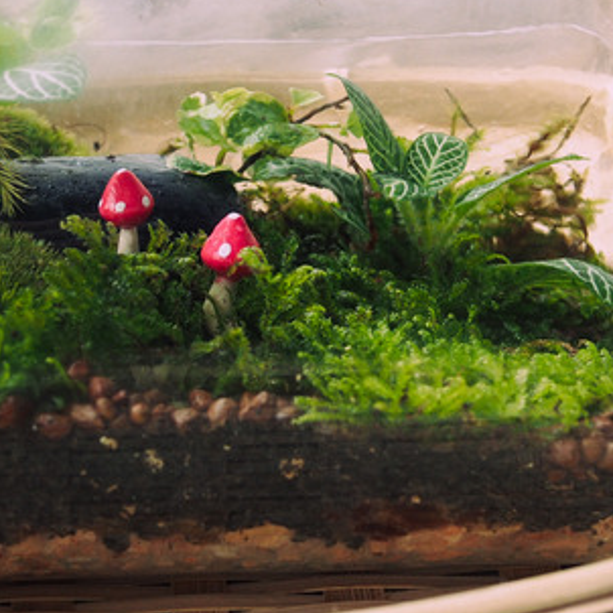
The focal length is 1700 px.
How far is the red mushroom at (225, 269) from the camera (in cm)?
28.4
